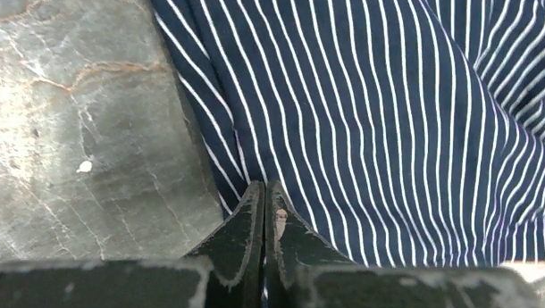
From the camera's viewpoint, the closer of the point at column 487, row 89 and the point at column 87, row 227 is the point at column 87, row 227.
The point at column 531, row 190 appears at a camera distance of 21.8 centimeters.
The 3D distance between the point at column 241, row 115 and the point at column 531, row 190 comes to 17.8 centimeters.
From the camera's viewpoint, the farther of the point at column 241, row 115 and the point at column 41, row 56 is the point at column 241, row 115.
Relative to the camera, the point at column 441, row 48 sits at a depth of 16.7 centimeters.
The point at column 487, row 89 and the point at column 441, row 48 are 3.7 centimeters apart.
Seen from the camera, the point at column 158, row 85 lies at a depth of 13.0 centimeters.
